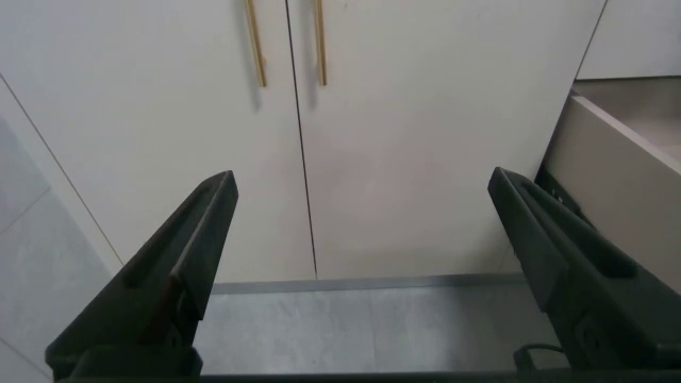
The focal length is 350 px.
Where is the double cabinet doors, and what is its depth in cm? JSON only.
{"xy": [404, 159], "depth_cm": 56.2}
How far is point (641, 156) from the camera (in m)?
0.404
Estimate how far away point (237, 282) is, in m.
0.735
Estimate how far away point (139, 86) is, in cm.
46.2
